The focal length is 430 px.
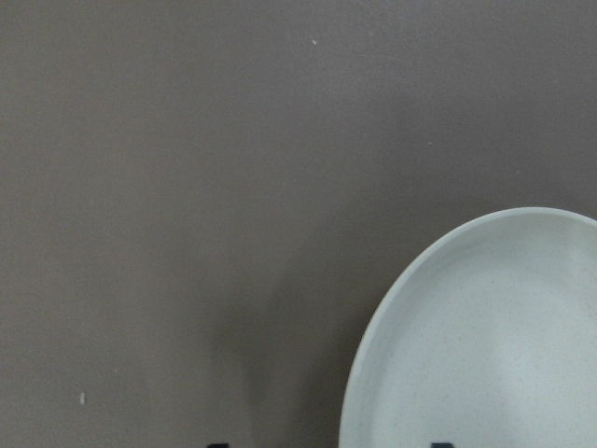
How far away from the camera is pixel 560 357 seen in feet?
0.69

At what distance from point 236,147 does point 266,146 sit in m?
0.01

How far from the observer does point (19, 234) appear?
15.9 centimetres

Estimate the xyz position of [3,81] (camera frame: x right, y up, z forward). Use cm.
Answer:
(-11.3, 5.5, 16.4)

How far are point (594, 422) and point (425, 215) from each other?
132 mm

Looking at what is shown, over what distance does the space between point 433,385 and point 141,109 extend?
172 mm

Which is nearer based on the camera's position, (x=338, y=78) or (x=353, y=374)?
(x=353, y=374)

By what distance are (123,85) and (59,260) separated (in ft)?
0.24

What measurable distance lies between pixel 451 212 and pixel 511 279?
43mm

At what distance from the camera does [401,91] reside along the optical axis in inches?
8.33

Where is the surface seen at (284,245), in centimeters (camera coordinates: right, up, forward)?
(-0.6, -0.8, 18.6)

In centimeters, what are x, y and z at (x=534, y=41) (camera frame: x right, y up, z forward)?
(13.1, 10.2, 23.9)

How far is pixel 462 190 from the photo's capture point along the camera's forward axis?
8.43 inches

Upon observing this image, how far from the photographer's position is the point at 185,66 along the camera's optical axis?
0.604 ft

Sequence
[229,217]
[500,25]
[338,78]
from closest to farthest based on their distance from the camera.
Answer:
1. [229,217]
2. [338,78]
3. [500,25]

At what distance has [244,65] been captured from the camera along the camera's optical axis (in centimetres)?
19.1

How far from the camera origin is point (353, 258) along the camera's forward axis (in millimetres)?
194

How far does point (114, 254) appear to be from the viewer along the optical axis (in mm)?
167

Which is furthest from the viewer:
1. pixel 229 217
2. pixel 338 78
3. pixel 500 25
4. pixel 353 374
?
pixel 500 25

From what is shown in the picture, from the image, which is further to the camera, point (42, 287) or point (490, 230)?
point (490, 230)

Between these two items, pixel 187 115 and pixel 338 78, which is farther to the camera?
pixel 338 78

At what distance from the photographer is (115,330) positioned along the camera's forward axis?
0.16 m
